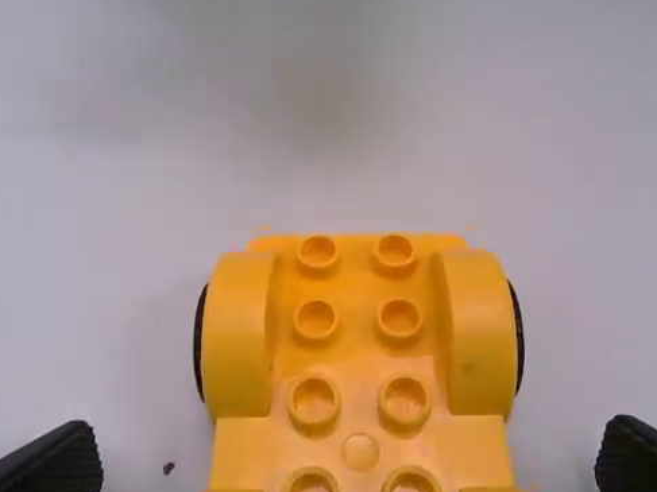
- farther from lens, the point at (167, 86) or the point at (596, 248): The point at (167, 86).
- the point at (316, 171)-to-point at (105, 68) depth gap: 4 cm.
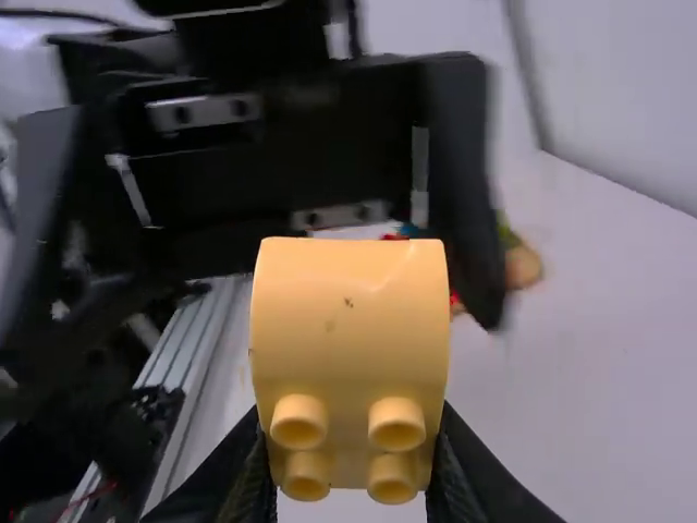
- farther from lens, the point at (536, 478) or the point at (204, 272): The point at (536, 478).
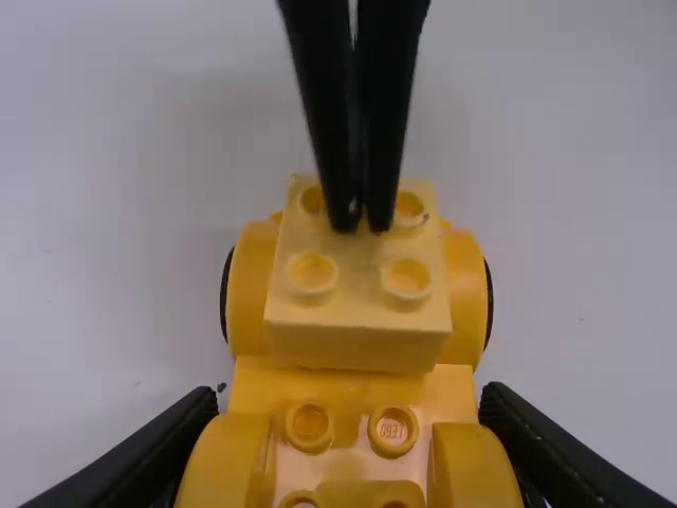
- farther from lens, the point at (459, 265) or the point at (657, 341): The point at (657, 341).
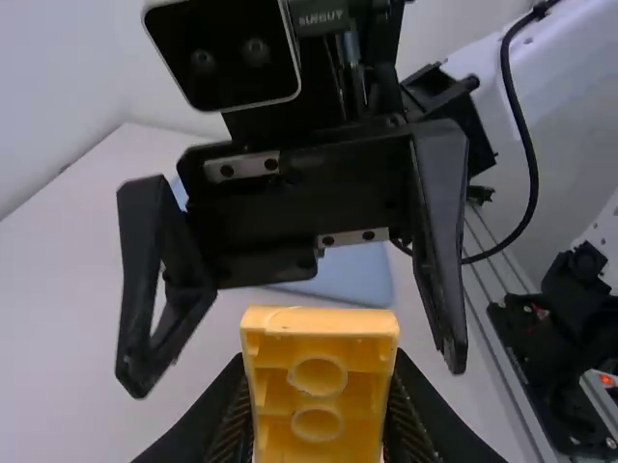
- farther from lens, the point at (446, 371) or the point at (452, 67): The point at (446, 371).
